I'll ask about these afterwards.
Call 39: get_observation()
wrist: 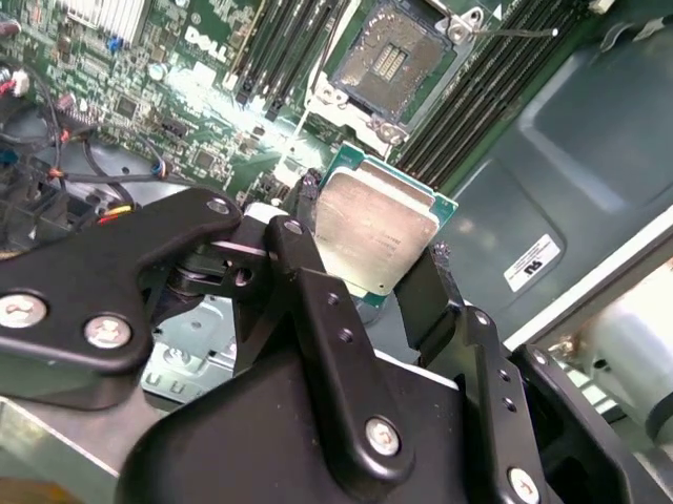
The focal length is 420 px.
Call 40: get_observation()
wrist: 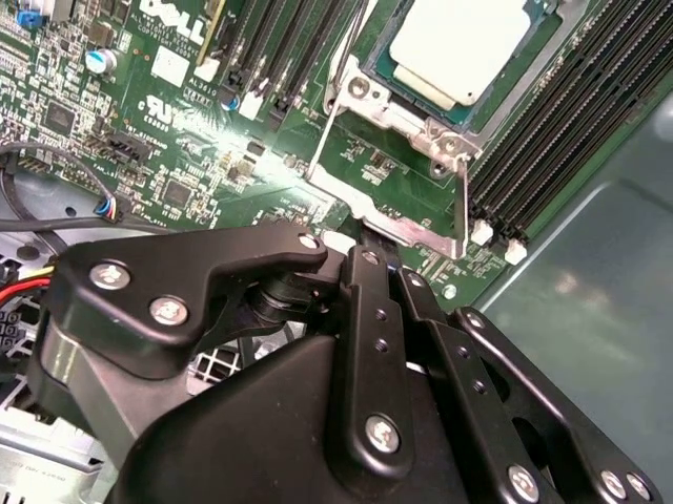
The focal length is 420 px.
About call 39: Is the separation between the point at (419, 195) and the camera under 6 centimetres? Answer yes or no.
No

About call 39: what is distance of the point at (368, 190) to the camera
About 13.9 centimetres

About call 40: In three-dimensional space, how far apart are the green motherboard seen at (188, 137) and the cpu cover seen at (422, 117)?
About 10.3 centimetres

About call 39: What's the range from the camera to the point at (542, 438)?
About 10.3 centimetres

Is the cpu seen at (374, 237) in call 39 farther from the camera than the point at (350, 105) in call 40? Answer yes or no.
No

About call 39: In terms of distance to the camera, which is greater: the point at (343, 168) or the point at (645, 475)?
The point at (343, 168)

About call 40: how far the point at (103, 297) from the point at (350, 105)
About 13.5 centimetres

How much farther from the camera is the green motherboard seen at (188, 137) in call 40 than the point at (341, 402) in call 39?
12.2 centimetres

